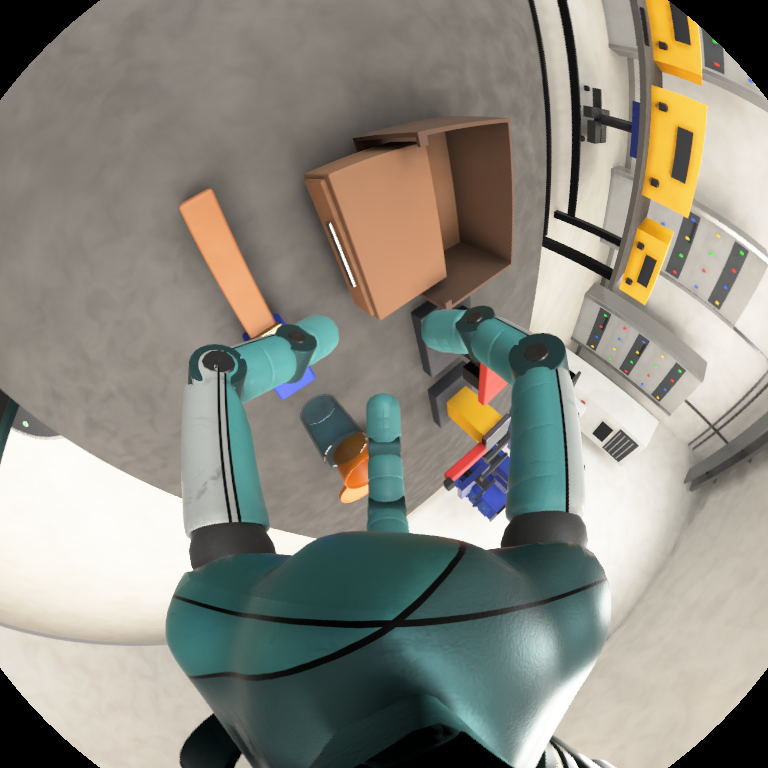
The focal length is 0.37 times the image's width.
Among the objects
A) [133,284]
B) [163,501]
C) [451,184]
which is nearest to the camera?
[133,284]

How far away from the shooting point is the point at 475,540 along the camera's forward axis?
3.903m

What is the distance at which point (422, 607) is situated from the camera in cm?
2.1

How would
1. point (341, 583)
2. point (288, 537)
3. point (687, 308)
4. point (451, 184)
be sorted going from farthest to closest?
1. point (687, 308)
2. point (288, 537)
3. point (451, 184)
4. point (341, 583)

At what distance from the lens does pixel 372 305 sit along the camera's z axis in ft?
0.889

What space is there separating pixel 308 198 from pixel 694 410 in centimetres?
627.7

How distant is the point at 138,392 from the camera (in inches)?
8.45

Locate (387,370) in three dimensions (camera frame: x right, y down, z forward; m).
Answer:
(0.005, -0.021, 0.440)

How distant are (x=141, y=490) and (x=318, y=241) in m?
1.546

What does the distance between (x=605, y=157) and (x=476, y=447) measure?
3451 mm

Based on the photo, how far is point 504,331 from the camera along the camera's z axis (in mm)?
90

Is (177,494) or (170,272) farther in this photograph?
(177,494)

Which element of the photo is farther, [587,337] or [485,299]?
[587,337]

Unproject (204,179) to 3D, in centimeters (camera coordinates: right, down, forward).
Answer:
(-13.9, -15.9, 15.3)

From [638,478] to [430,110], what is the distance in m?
5.924

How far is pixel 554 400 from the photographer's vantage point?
63mm

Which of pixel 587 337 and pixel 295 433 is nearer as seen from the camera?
pixel 295 433

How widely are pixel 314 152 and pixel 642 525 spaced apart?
5.918 meters

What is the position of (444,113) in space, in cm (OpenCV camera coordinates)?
(6.8, -30.4, 21.7)

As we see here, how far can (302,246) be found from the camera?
24.5 centimetres

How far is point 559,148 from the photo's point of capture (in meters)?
1.285

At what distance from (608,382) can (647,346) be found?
34.25 inches

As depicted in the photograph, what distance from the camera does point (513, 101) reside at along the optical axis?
0.236 m
